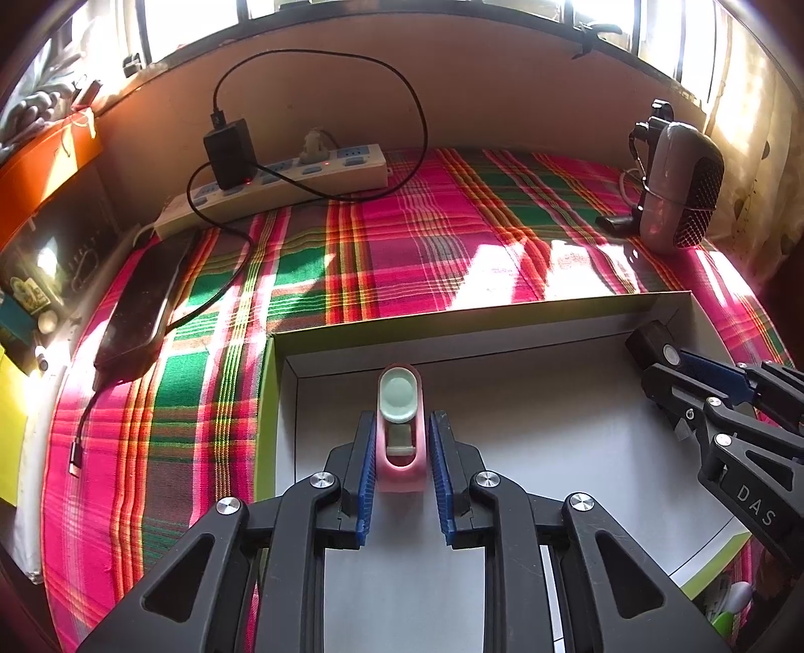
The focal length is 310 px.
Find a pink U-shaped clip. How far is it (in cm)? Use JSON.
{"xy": [400, 452], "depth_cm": 10.5}
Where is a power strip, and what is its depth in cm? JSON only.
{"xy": [350, 169], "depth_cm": 25.1}
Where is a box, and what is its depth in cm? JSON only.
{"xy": [540, 386], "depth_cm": 13.9}
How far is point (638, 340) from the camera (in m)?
0.13
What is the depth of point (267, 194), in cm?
24.9
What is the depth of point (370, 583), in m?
0.09
